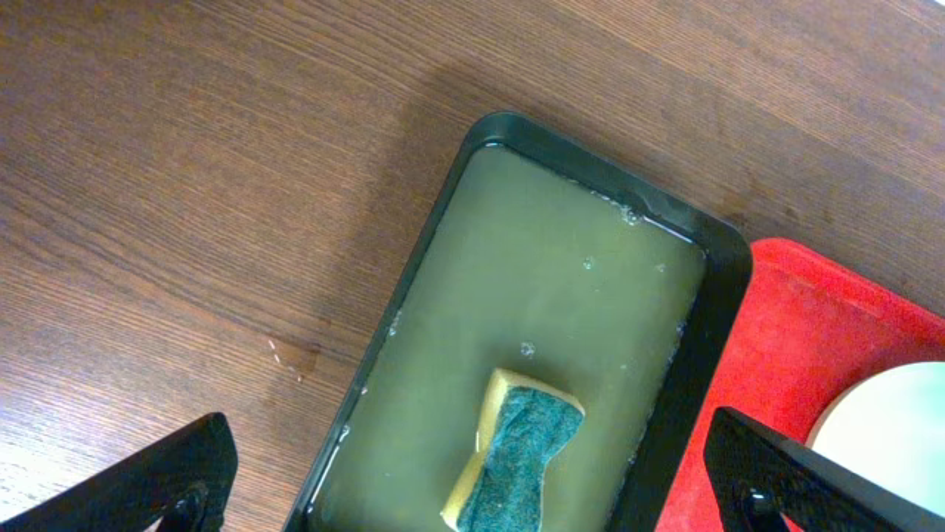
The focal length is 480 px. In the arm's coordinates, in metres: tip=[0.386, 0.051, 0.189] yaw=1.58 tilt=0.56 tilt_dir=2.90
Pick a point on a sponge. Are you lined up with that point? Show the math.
Sponge: at (533, 415)
Spot straight below the gripper: (422, 349)
Gap right in the picture: about 0.062 m
Gap up in the picture: about -0.036 m
Picture right, in the arm's axes = (cos(yaw), sin(yaw)) = (cos(1.58), sin(1.58)) = (-0.009, 1.000)
Picture up, in the arm's axes = (-sin(yaw), cos(yaw)) = (-1.000, -0.009)
Move = gap right * picture right + gap up * picture up = 0.062 * (-0.009, 1.000) + (-0.036) * (-1.000, -0.009) = (0.035, 0.062) m
Goal = tip + move = (0.386, 0.051) + (0.035, 0.062) = (0.421, 0.113) m
Length of the move = sqrt(0.035^2 + 0.062^2) = 0.071 m
Lined up (within 0.02 m)? 0.071 >= 0.02, so no
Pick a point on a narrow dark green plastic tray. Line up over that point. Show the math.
Narrow dark green plastic tray: at (507, 130)
Spot straight below the gripper: (422, 349)
Gap right in the picture: about 0.046 m
Gap up in the picture: about 0.130 m
Picture right, in the arm's axes = (cos(yaw), sin(yaw)) = (cos(1.58), sin(1.58)) = (-0.009, 1.000)
Picture up, in the arm's axes = (-sin(yaw), cos(yaw)) = (-1.000, -0.009)
Move = gap right * picture right + gap up * picture up = 0.046 * (-0.009, 1.000) + 0.130 * (-1.000, -0.009) = (-0.130, 0.045) m
Goal = tip + move = (0.386, 0.051) + (-0.130, 0.045) = (0.256, 0.096) m
Length of the move = sqrt((-0.130)^2 + 0.045^2) = 0.138 m
Lined up before moving (within 0.02 m)? 0.138 >= 0.02, so no
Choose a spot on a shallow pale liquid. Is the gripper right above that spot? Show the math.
Shallow pale liquid: at (552, 294)
Spot straight below the gripper: (422, 349)
Gap right in the picture: about 0.082 m
Gap up in the picture: about 0.034 m
Picture right, in the arm's axes = (cos(yaw), sin(yaw)) = (cos(1.58), sin(1.58)) = (-0.009, 1.000)
Picture up, in the arm's axes = (-sin(yaw), cos(yaw)) = (-1.000, -0.009)
Move = gap right * picture right + gap up * picture up = 0.082 * (-0.009, 1.000) + 0.034 * (-1.000, -0.009) = (-0.035, 0.082) m
Goal = tip + move = (0.386, 0.051) + (-0.035, 0.082) = (0.351, 0.133) m
Length of the move = sqrt((-0.035)^2 + 0.082^2) = 0.089 m
Lined up (within 0.02 m)? 0.089 >= 0.02, so no
